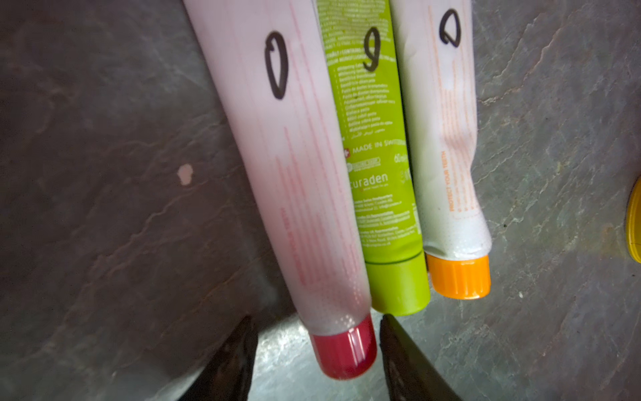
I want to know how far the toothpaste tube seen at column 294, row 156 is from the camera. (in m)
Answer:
0.080 m
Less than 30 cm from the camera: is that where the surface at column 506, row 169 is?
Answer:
yes
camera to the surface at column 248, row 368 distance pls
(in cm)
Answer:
8.5 cm
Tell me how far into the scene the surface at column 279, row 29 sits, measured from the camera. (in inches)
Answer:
3.2 in
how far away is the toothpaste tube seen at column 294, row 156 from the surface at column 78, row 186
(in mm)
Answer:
74 mm
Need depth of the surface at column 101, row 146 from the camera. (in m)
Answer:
0.077 m
